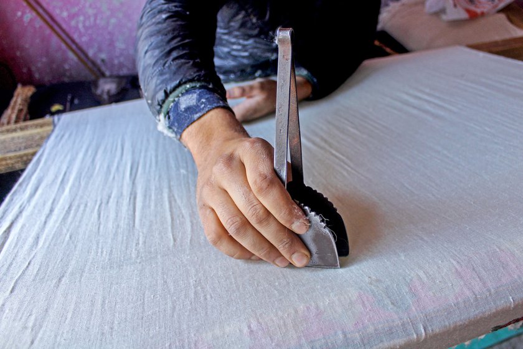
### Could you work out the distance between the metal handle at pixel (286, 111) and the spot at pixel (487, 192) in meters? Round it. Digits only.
0.28

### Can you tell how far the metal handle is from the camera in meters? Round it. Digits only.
0.48

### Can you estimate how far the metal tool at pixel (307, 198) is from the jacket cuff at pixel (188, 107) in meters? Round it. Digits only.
0.24

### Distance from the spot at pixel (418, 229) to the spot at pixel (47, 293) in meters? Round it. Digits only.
0.40

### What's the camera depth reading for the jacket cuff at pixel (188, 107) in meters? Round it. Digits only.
0.68

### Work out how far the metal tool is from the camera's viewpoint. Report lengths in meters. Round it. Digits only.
0.52

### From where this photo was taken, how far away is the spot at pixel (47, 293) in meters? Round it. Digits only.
0.53

